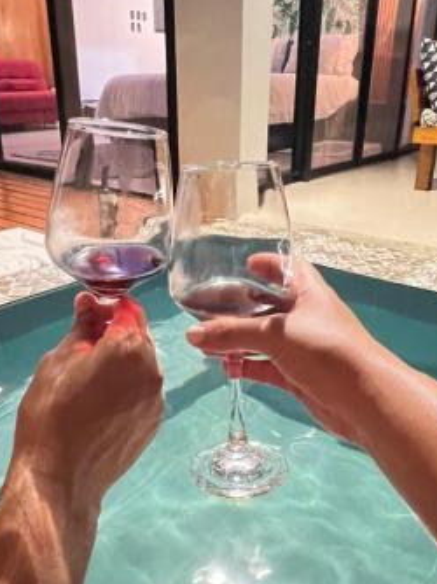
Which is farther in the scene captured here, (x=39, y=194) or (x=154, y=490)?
(x=39, y=194)

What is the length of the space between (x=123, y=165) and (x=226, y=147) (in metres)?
3.05

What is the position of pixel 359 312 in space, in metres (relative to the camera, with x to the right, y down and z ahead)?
(0.57, 0.09, 2.46)

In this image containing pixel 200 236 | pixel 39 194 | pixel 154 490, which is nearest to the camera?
pixel 200 236

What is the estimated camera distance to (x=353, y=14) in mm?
4973

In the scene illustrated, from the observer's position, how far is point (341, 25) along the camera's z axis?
4.86m

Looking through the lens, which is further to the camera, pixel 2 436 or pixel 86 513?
pixel 2 436

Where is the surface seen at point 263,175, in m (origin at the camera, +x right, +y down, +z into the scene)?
(0.06, -0.16, 0.84)

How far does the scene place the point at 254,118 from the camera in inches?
144

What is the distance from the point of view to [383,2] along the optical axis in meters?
5.31

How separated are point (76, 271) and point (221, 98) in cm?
310

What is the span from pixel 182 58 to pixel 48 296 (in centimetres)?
193

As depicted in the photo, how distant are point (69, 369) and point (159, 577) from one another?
1.03 m

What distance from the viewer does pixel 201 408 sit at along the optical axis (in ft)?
6.32

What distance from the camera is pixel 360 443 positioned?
2.32 feet

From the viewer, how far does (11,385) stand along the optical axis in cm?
203

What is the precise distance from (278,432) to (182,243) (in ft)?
3.79

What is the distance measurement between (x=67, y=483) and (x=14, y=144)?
7901 mm

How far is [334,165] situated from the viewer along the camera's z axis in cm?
539

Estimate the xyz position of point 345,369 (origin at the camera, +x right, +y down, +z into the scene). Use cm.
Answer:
(15, 10, 73)

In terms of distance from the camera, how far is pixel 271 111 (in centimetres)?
524

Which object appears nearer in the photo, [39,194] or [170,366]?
[170,366]

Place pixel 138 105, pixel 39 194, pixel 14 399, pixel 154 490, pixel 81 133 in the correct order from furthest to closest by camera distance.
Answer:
1. pixel 138 105
2. pixel 39 194
3. pixel 14 399
4. pixel 154 490
5. pixel 81 133
